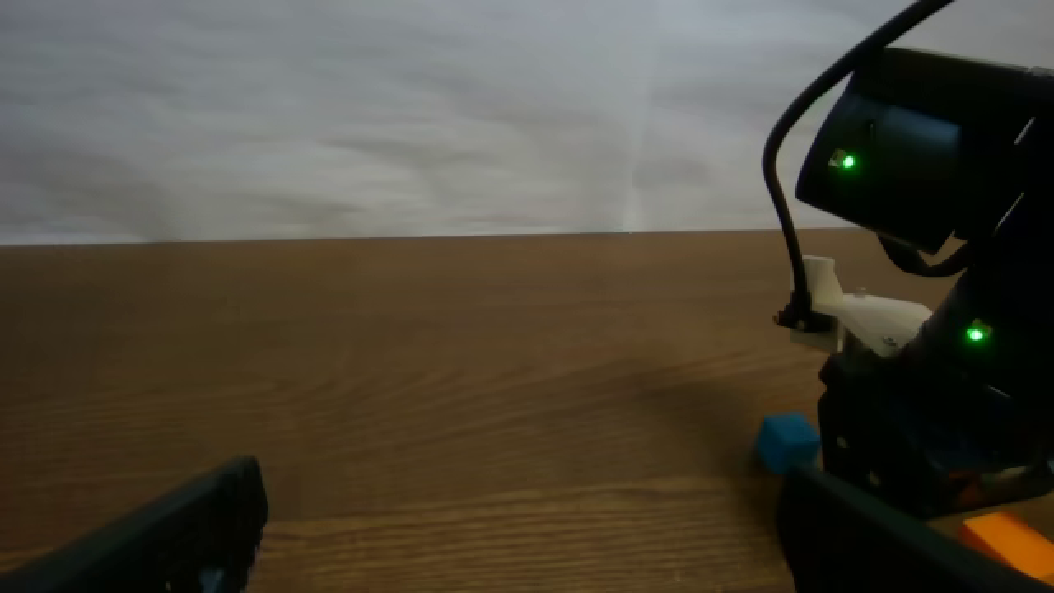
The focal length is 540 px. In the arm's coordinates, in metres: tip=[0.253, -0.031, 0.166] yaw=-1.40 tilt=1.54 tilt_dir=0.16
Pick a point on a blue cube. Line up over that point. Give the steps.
Blue cube: at (788, 440)
Where the gripper would land: below the image
Offset right in the image ≈ 0.167 m
Offset up in the image ≈ 0.191 m
Image right, in the arm's axes = (cos(yaw), sin(yaw)) = (cos(-1.40), sin(-1.40)) = (0.170, -0.985)
Image up, in the arm's axes = (-sin(yaw), cos(yaw)) = (0.985, 0.170)
Move = offset right · image right + offset up · image up = 0.167 · (0.170, -0.985) + 0.191 · (0.985, 0.170) = (0.217, -0.132) m
Goal = tip + move = (0.253, -0.031) + (0.217, -0.132) = (0.470, -0.163) m
Length of the move = √(0.217² + (-0.132)²) = 0.254 m
Lined up to begin with (within 0.02 m)? 0.254 ≥ 0.02, so no
